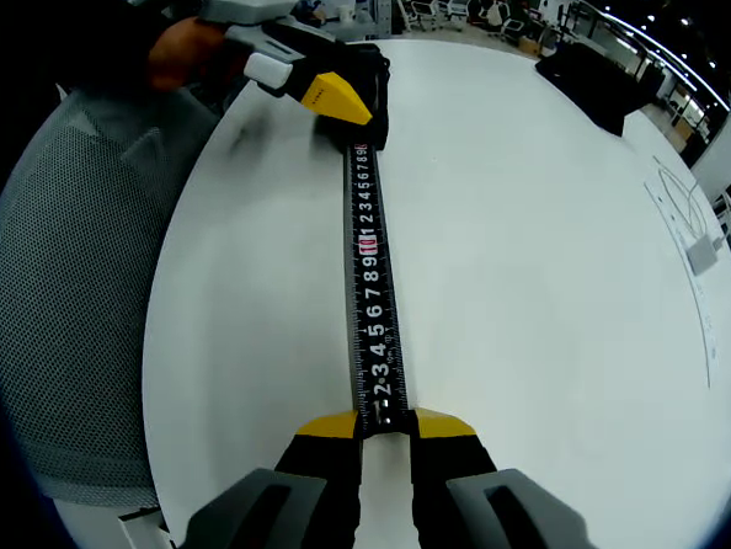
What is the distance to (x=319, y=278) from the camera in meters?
0.156

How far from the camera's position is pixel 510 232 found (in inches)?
6.35

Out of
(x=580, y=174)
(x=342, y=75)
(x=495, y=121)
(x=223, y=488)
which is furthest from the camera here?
(x=495, y=121)

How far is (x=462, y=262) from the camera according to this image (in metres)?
0.154

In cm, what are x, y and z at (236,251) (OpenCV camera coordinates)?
(-9.2, -1.7, 17.1)

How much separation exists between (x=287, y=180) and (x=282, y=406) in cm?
16.5

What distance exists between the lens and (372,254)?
0.145 m

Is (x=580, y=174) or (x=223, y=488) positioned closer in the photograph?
(x=223, y=488)

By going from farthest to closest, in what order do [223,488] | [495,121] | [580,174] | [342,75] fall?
[495,121]
[580,174]
[342,75]
[223,488]

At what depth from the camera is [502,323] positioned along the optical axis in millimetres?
136

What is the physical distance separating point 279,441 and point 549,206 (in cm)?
25.3

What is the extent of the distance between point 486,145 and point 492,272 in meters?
0.134

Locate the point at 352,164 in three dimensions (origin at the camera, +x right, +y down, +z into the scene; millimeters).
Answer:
(-10, -80, 178)

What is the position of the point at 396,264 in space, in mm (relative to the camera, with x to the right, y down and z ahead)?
(19, -6, 156)

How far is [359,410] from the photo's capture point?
0.364ft

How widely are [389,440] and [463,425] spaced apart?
5.1 cm

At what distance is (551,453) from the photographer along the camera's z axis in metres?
0.097

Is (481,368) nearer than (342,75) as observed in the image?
Yes

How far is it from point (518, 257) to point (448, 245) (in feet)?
0.164

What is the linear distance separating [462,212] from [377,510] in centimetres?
19.4

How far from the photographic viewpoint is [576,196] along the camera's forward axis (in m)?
0.175

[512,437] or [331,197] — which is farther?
[331,197]

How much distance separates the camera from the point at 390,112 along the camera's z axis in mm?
231
